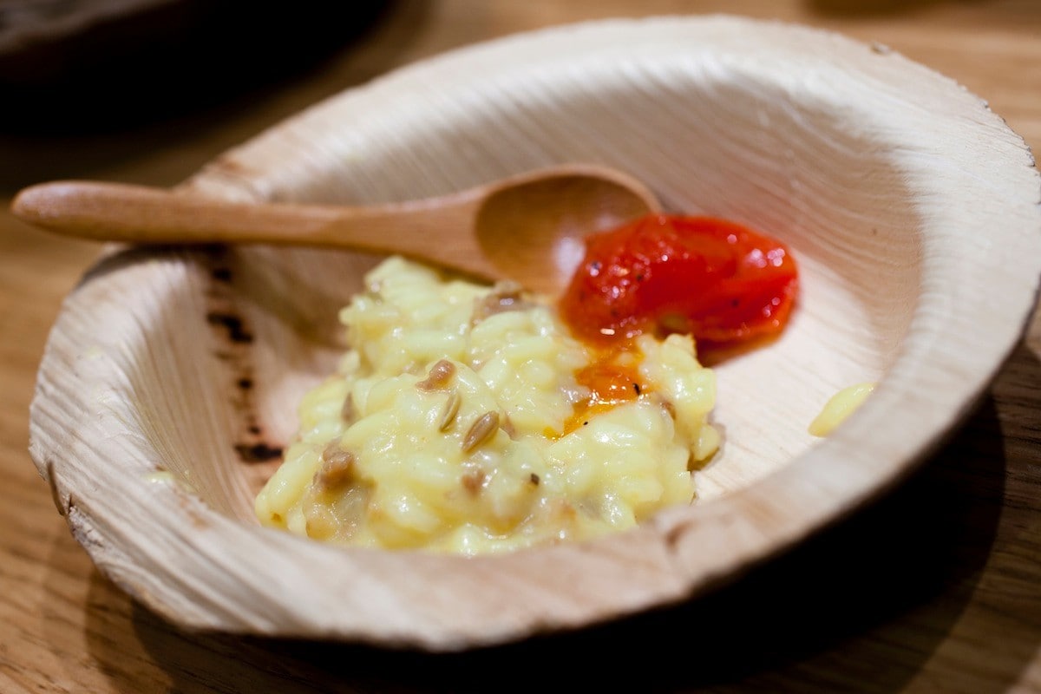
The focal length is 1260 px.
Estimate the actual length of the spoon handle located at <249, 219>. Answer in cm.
8.6

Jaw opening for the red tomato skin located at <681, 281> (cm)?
2.1

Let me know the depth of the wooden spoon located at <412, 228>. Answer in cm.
24.3

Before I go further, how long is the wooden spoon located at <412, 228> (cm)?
12.5

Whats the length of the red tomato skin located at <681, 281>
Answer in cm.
4.2

